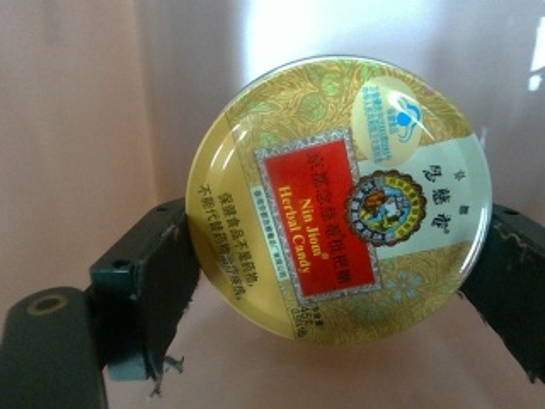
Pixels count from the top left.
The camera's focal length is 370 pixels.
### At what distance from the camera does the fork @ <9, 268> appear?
not in view

### Give the pixel coordinates of the round candy tin.
<339, 201>

